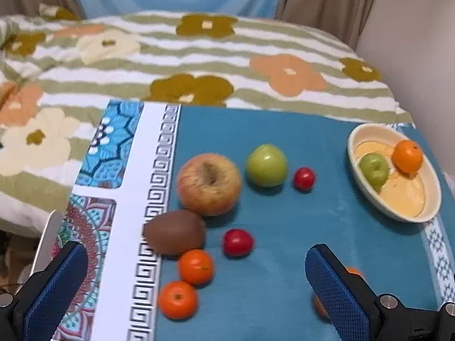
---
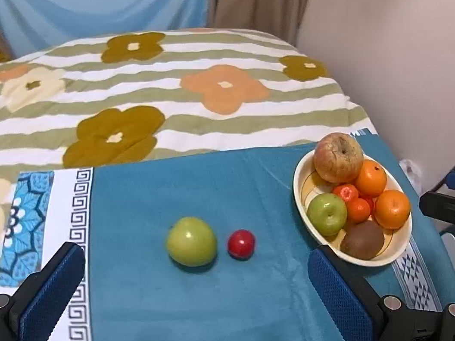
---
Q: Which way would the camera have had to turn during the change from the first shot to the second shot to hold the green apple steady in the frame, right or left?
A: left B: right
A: A
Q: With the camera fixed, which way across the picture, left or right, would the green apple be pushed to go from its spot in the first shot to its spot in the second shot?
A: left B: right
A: A
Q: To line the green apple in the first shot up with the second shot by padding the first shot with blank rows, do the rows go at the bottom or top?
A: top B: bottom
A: A
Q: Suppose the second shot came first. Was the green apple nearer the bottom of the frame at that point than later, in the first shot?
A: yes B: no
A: A
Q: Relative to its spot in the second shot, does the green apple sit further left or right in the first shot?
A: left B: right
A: B
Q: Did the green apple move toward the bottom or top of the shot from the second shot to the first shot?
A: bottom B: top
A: B
